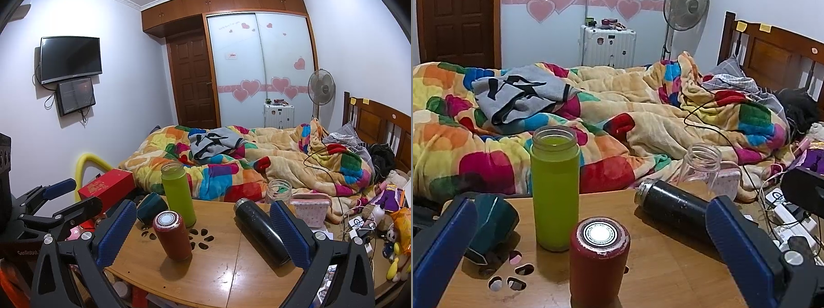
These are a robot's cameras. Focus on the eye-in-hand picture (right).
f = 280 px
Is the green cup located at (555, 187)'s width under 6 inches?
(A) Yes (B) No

A

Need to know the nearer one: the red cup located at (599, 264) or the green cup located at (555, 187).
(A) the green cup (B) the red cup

B

